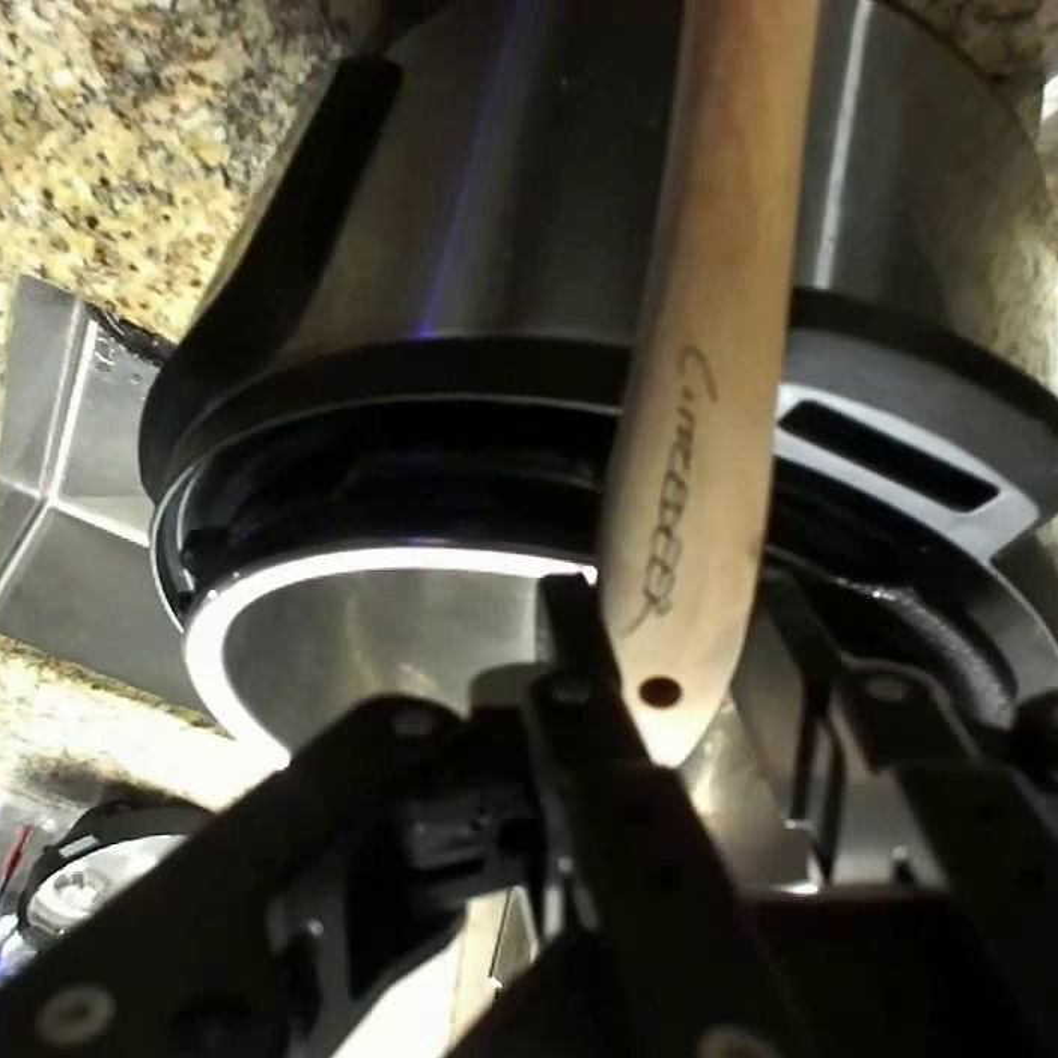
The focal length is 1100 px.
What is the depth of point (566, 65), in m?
0.264
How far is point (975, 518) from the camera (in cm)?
19.8
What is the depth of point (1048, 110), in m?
0.332
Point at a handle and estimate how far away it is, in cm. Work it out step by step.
Location: (685, 501)
Edge pixels: (630, 369), (777, 386)
Size in the image = sqrt((777 - 630)^2 + (386 - 369)^2) = 148 px
True size: about 2.0 cm
Depth = focal length * true size / size in the image = 1100 * 2.0 / 148 = 14.9 cm
